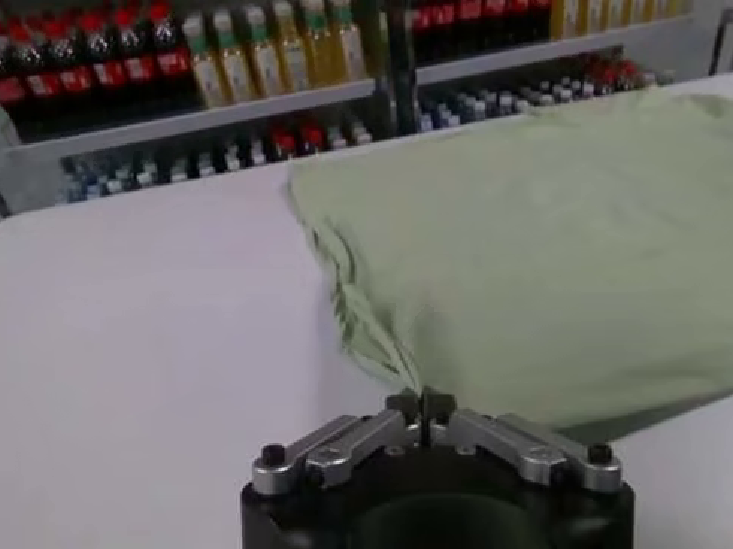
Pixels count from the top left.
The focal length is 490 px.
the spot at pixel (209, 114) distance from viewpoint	1211 mm.
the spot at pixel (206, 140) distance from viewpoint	1482 mm.
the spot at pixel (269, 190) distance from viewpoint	573 mm.
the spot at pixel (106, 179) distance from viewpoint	1355 mm.
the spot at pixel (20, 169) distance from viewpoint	1205 mm.
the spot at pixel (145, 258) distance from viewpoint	477 mm.
